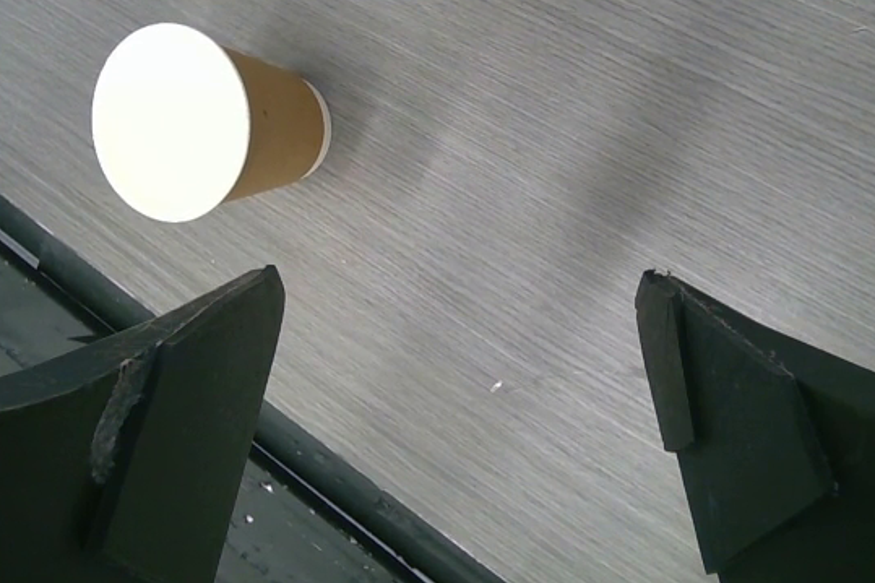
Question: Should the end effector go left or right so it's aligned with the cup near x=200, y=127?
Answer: left

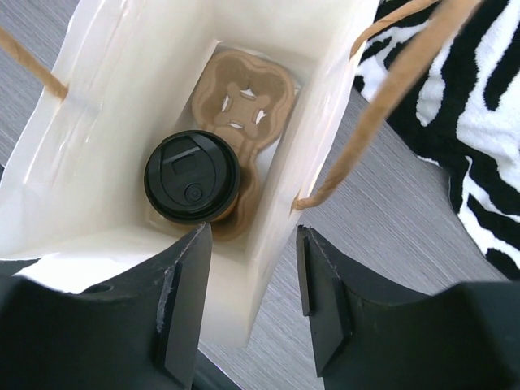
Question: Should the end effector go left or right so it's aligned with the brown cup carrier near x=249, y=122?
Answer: left

